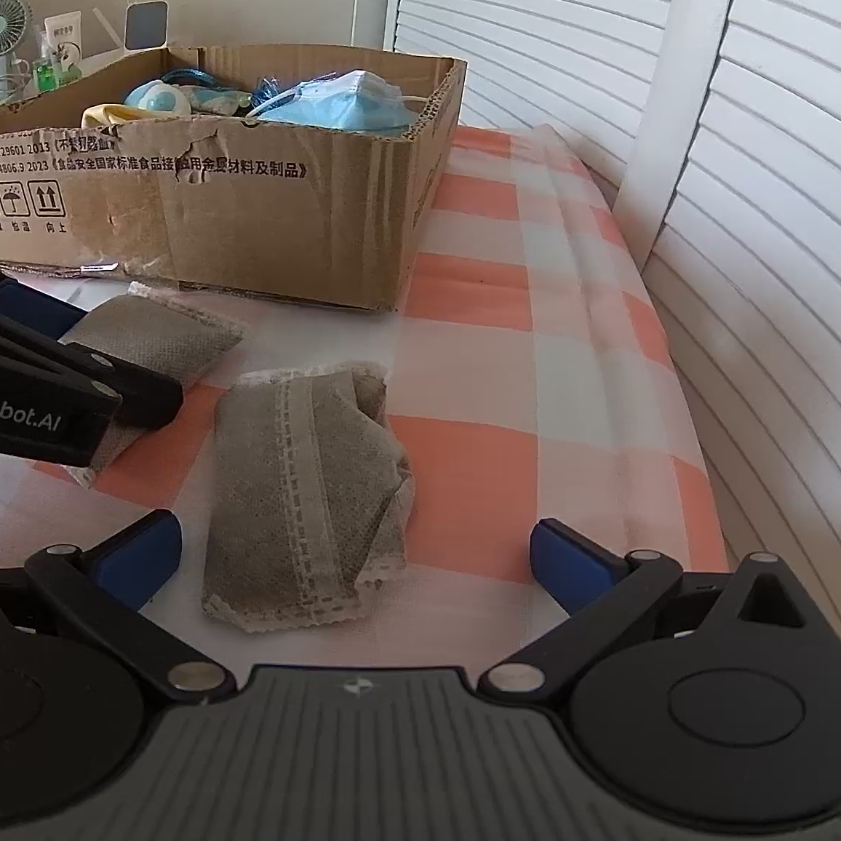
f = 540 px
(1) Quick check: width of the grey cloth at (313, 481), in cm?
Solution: approximately 5.4 centimeters
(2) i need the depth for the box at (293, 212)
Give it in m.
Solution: approximately 0.194 meters
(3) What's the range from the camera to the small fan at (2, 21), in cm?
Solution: approximately 54.9 centimeters
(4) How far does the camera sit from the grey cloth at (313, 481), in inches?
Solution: approximately 5.8 inches
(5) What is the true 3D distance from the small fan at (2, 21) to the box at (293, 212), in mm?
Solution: approximately 810 millimeters
